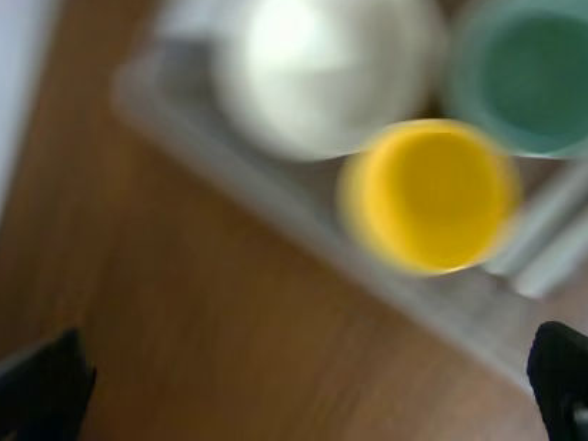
Input: width check, the yellow cup located at (430, 186) vs 20 cm: is it wider
Output: no
Input: Find the depth of the yellow cup located at (430, 186). Report lengths in cm.
Output: 24.2
